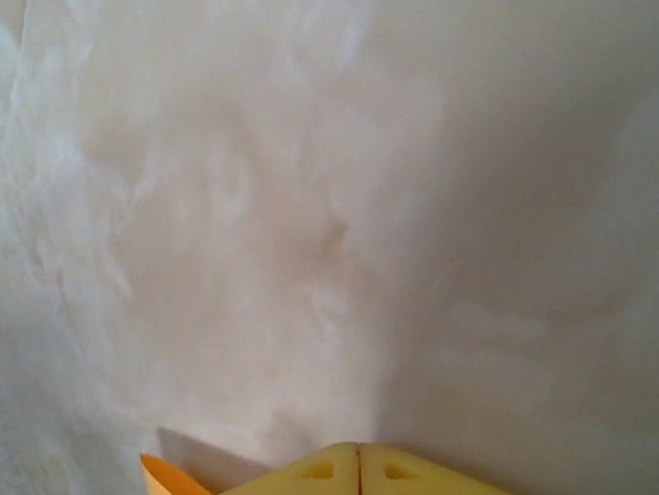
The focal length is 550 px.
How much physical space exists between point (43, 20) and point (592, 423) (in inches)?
6.74

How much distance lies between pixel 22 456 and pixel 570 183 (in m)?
0.311

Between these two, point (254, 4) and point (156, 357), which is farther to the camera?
point (156, 357)

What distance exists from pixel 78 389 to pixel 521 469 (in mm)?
174

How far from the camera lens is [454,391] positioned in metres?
0.080

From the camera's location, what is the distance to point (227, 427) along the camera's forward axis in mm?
129

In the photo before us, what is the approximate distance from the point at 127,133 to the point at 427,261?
0.299 feet

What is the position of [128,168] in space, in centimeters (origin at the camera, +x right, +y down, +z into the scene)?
(-5.0, -2.0, 14.0)

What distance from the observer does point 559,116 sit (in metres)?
0.063

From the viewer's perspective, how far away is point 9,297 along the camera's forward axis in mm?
242

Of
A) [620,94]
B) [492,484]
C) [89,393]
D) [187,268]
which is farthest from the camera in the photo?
[89,393]

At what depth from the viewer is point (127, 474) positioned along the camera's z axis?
0.596ft

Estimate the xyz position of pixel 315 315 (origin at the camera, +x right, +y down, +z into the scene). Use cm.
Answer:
(-0.2, 1.2, 9.9)

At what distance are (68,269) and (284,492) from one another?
140 millimetres

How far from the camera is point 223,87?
10.7 cm

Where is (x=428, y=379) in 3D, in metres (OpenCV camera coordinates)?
(0.015, 0.020, 0.083)

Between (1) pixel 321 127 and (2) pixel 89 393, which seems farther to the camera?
(2) pixel 89 393

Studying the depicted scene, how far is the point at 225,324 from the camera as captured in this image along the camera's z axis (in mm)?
122

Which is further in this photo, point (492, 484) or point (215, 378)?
point (215, 378)

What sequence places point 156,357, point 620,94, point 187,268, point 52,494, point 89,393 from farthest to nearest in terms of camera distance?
point 52,494
point 89,393
point 156,357
point 187,268
point 620,94

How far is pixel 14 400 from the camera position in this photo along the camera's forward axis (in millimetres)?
273

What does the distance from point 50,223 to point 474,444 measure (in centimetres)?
16.2

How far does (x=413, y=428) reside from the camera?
8.7cm
